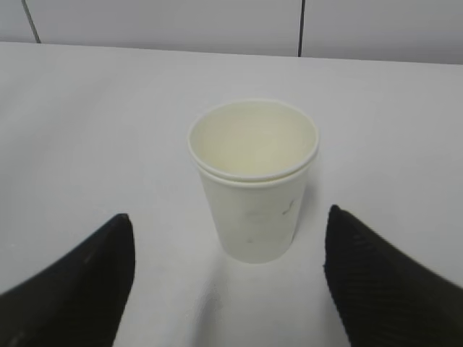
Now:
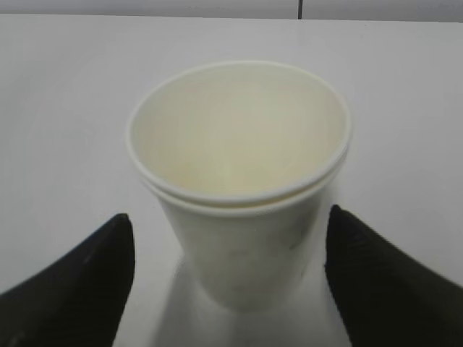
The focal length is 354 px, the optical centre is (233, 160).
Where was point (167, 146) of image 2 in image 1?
[209, 150]
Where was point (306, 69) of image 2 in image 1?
[302, 98]
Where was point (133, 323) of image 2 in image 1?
[178, 269]
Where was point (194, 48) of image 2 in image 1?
[214, 79]
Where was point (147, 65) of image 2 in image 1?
[177, 92]
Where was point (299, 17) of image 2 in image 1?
[299, 55]
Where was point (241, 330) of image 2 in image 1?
[251, 273]
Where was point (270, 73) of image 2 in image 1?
[273, 107]
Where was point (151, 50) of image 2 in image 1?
[180, 79]
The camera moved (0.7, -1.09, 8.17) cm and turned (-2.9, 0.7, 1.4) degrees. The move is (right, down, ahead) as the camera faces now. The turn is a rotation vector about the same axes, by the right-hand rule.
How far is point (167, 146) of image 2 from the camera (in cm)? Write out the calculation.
Same point in image 1: (209, 150)
Lens distortion: small
Without the rotation = (209, 150) rotated by (2.9, -0.7, -1.4) degrees = (204, 133)
Shift in x = 204 − 167 = 37 px
Pixels from centre = 204 − 233 = -29 px
Depth = (focal length × move right − pixels from centre × move ahead) / shift = (354 × 0.7 − (-29) × 8.17) / 37 = (247.8 − (-236.93)) / 37 = 484.73 / 37 = 13.1 cm
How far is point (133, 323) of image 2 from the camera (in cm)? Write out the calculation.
Same point in image 1: (178, 269)
Lens distortion: small
Without the rotation = (178, 269) rotated by (2.9, -0.7, -1.4) degrees = (177, 251)
Shift in y = 251 − 323 = -72 px
Pixels from centre = 251 − 160 = 91 px
Depth = (focal length × move down − pixels from centre × move ahead) / shift = (354 × (-1.09) − 91 × 8.17) / (-72) = (-385.86 − 743.47) / (-72) = -1129.33 / (-72) = 15.7 cm
